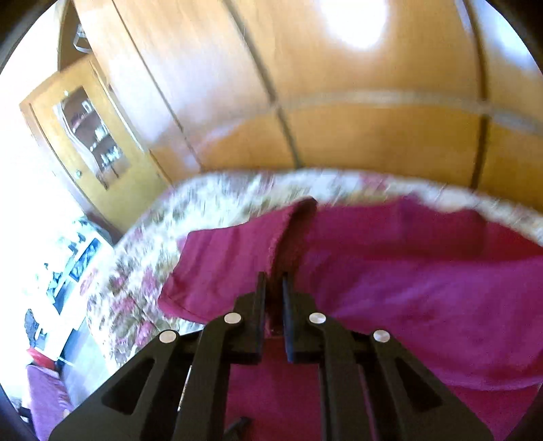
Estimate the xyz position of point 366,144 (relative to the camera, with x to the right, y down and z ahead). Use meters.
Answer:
(0.178, -0.155, 0.337)

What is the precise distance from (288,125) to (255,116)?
0.271 feet

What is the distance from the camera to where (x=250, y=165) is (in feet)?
1.843

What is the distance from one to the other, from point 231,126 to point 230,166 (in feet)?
0.505

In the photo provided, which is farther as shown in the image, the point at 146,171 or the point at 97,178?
the point at 146,171

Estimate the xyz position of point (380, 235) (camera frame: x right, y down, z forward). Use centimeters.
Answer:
(13.1, 1.0, 22.3)

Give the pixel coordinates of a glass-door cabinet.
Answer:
(88, 136)

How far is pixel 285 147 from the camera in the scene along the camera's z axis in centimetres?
45.1

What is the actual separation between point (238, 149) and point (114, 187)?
1.853 metres

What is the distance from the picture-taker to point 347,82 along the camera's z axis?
263 millimetres

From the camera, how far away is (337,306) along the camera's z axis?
200 millimetres

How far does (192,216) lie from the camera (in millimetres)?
454

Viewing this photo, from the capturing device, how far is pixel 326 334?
0.216 feet

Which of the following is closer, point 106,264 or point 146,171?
point 106,264

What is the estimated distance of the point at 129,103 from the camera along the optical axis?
60.0 centimetres

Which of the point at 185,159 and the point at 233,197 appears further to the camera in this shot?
the point at 185,159

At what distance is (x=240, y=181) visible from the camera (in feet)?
1.620

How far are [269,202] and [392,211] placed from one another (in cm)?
21.4
